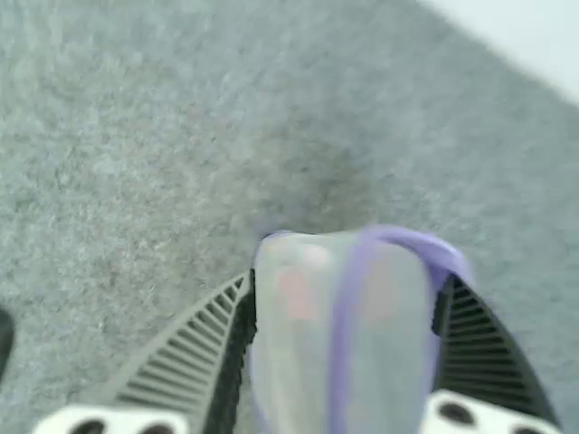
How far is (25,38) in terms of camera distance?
0.896ft

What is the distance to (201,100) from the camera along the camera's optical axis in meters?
0.310

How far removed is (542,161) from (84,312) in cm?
44.5

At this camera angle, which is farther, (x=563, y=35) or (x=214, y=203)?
(x=563, y=35)

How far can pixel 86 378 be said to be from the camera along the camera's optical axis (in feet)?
0.895

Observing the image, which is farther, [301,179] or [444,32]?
[444,32]

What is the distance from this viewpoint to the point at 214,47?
1.036 feet

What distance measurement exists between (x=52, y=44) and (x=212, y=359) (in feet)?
0.921

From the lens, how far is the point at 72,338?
27.2 cm

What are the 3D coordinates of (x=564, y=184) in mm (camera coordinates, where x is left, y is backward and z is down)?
(-294, -436, -35)

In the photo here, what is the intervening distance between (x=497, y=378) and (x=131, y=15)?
1.047ft

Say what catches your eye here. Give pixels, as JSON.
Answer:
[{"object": "pouch", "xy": [308, 353]}]

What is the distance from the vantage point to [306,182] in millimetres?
336

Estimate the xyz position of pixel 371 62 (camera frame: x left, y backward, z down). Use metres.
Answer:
(-0.073, -0.362, -0.137)

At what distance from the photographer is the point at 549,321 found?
0.420 meters

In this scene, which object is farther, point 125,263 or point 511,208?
point 511,208

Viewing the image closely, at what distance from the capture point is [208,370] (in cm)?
8.5

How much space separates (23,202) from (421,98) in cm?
33.1
